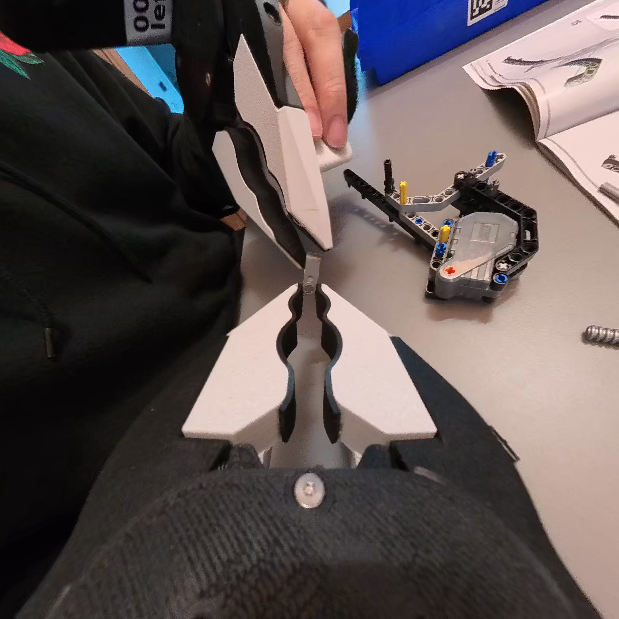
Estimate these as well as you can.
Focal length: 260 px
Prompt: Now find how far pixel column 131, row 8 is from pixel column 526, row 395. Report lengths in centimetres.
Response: 27.8 centimetres

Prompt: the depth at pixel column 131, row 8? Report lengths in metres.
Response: 0.132 metres

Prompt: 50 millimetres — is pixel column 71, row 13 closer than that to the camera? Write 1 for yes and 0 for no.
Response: 0

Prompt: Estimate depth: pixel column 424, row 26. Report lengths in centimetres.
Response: 31.2 centimetres

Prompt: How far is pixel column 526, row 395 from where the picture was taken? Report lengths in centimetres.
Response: 12.9 centimetres

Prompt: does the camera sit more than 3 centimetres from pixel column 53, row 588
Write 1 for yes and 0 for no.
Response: 1

